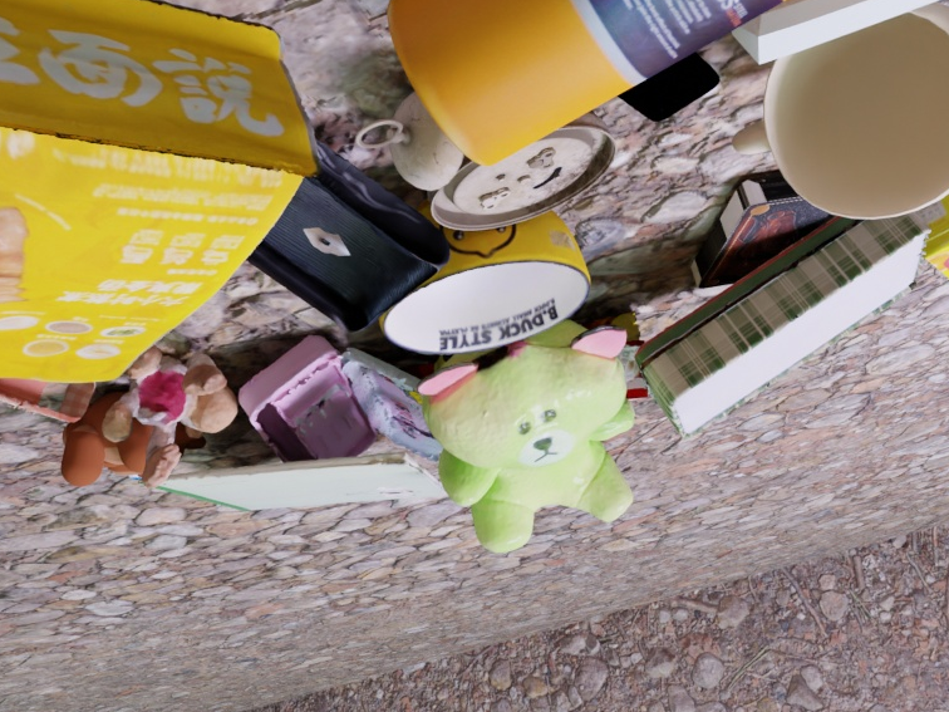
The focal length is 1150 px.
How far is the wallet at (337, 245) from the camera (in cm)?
56.5
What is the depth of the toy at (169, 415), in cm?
75.1
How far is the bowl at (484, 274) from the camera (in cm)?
64.2
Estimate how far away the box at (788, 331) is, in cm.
77.8
